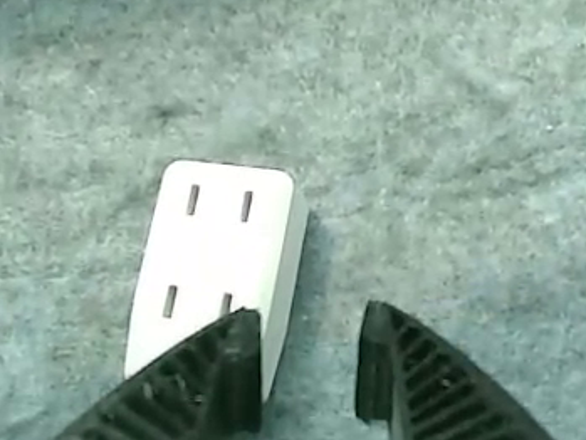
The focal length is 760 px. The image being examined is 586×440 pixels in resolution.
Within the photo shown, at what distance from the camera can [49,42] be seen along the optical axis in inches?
7.79

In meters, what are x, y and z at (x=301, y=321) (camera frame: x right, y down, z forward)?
(0.002, 0.023, 0.174)

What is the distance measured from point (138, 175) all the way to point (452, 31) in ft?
0.28

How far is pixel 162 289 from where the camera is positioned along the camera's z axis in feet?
0.52

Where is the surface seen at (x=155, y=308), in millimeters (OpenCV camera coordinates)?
(-28, 18, 159)

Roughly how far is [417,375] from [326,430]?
0.06 metres

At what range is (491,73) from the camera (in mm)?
183

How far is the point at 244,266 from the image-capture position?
6.18 inches

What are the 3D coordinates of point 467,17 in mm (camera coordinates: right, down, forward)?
(44, -51, 187)

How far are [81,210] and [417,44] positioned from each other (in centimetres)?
9.2

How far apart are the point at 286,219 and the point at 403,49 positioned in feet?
0.19

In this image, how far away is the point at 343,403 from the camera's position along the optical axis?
0.17m

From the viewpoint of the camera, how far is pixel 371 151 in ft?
0.60

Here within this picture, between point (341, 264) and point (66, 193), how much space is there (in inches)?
2.74

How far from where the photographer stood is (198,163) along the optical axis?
16.7 cm

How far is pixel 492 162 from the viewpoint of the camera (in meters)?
0.18

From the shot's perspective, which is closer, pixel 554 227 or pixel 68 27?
pixel 554 227

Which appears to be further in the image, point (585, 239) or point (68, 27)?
point (68, 27)

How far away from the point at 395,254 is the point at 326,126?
0.04 metres

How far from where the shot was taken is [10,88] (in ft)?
0.64

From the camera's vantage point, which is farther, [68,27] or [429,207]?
[68,27]
